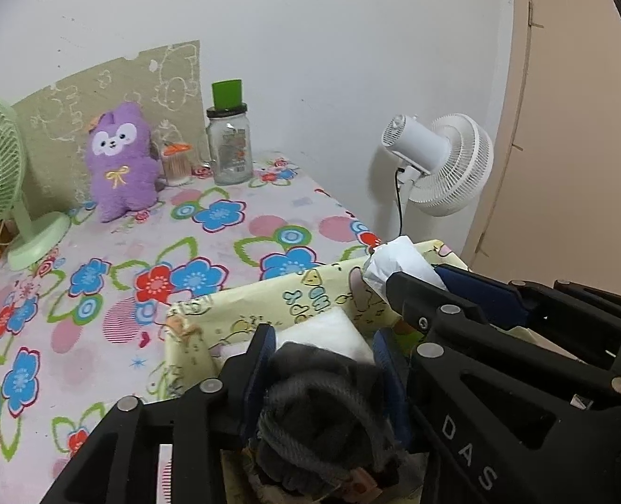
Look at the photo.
Q1. Is the spot at pixel (414,185) more than 900 mm from where the picture was taken? Return a boolean.
A1. false

Q2. Which is closest to the camera between the spot at pixel (119,171) and the spot at pixel (341,418)?
A2. spot at pixel (341,418)

Q3. Could you estimate how much farther the spot at pixel (479,134) is from the camera than the spot at pixel (94,162)? Measure in mm. Leave out the unit.
A3. 167

Q4. Could you figure out which of the spot at pixel (103,343) and the spot at pixel (447,46) is farther away?
A4. spot at pixel (447,46)

Q5. Quick check: how far is the spot at pixel (447,46) from the spot at pixel (119,171)? Measure in mm. Leave out the unit.
A5. 923

Q6. The spot at pixel (479,134) and the spot at pixel (341,418): distance? Measure in mm. Leave out the unit.
A6. 700

